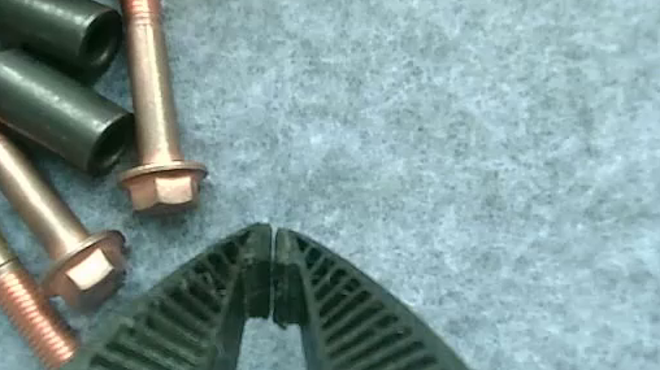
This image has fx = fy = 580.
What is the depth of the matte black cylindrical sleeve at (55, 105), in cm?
13.1
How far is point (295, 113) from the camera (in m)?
0.144
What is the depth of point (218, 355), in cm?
9.1
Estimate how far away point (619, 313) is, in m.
0.131
